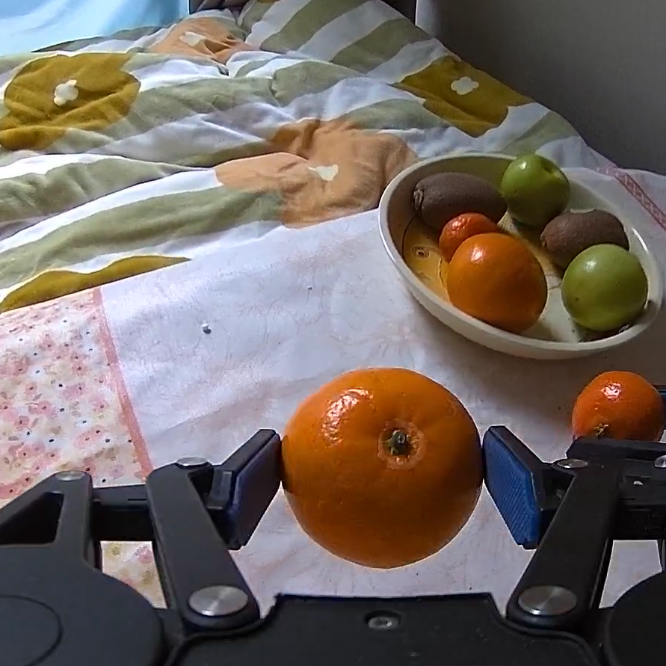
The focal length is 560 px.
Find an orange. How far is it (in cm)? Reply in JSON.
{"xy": [382, 466], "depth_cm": 13.6}
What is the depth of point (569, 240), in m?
0.36
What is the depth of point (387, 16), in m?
1.04
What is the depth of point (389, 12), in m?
1.05
